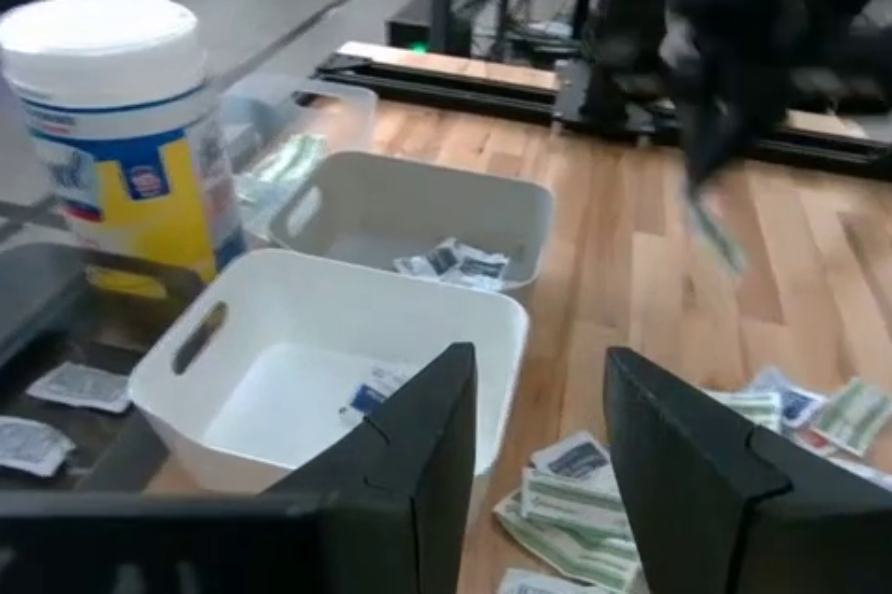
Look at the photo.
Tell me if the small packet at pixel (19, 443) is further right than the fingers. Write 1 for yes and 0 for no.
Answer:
0
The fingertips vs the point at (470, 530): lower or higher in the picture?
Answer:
higher
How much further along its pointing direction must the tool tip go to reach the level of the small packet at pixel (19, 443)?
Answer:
roughly 19.9 centimeters
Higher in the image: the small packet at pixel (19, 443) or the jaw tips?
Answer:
the jaw tips
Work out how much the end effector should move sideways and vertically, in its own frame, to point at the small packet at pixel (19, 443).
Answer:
left: 28.9 centimeters, down: 15.6 centimeters
